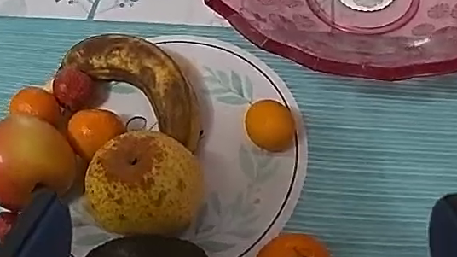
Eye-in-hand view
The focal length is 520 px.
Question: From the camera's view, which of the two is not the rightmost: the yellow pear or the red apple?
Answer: the red apple

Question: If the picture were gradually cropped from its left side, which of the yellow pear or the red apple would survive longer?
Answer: the yellow pear

